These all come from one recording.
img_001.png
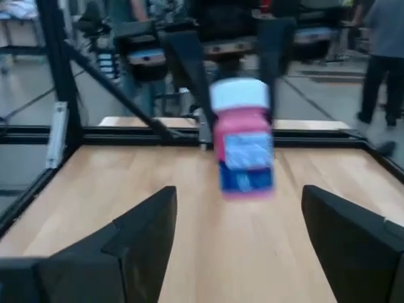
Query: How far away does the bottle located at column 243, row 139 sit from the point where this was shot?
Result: 15.9 cm
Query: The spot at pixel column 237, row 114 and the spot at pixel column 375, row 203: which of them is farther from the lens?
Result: The spot at pixel column 375, row 203
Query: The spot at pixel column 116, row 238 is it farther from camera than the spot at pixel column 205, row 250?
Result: No
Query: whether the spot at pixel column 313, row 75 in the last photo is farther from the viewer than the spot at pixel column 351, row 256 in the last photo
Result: Yes
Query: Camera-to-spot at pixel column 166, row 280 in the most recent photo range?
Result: 34.9 cm
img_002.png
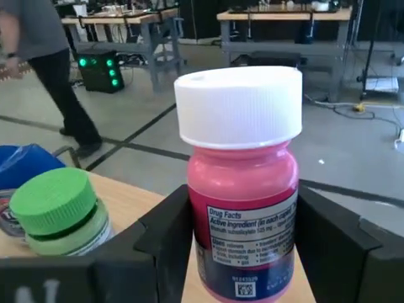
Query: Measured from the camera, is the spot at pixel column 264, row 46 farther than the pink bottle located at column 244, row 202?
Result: Yes
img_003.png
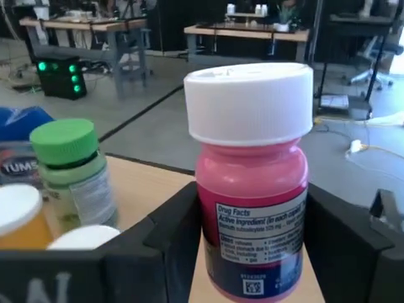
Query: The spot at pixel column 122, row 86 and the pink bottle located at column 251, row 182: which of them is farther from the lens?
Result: The spot at pixel column 122, row 86
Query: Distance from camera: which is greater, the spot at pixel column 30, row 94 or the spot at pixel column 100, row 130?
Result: The spot at pixel column 30, row 94
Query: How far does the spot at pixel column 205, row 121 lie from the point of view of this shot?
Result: 7.4 cm
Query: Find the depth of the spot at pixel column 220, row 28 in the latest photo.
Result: 270.7 cm
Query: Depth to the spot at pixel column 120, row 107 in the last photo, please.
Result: 317.5 cm
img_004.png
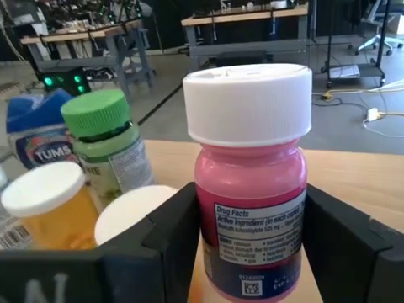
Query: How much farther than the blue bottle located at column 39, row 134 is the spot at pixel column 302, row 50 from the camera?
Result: 234.8 cm
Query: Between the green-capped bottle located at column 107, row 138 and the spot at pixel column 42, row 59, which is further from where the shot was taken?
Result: The spot at pixel column 42, row 59
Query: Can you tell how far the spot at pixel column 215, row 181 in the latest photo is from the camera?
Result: 7.9 cm
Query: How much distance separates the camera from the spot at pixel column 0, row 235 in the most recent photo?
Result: 20.4 cm
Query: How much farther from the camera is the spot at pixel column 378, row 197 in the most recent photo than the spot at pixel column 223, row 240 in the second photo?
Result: 12.1 cm
